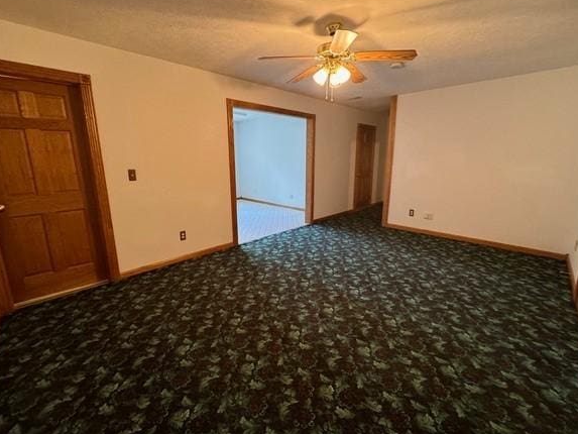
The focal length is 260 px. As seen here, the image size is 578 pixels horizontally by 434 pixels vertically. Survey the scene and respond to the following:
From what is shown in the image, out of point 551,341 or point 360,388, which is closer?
point 360,388

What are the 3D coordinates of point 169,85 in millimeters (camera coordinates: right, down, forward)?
(-1298, -1433, 2750)

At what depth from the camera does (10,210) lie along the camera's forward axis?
2.12 m

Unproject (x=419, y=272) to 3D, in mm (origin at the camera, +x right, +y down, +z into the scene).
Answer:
(1453, 612, 2960)

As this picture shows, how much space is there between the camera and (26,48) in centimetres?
196

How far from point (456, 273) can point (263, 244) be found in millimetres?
2414

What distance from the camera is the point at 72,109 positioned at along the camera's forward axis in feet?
7.49

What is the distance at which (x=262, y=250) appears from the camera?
3.59 metres

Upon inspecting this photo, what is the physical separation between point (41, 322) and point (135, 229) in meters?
1.06

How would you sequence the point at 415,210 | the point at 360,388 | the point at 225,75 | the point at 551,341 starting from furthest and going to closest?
the point at 415,210
the point at 225,75
the point at 551,341
the point at 360,388

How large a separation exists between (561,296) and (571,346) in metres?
0.88

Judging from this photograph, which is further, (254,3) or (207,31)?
(207,31)

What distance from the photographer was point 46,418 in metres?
1.31

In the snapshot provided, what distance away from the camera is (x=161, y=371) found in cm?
161

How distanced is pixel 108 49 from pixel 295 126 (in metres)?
4.24

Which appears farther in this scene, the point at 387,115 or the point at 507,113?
the point at 387,115

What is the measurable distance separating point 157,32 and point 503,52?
126 inches

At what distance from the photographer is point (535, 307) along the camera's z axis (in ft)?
7.58

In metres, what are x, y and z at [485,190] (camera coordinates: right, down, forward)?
(2.77, -0.38, 3.72)

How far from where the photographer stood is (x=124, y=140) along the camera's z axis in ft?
8.34

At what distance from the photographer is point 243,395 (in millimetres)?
1462

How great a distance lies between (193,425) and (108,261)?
200 centimetres

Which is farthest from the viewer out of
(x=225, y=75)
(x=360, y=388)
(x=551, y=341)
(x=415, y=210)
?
(x=415, y=210)
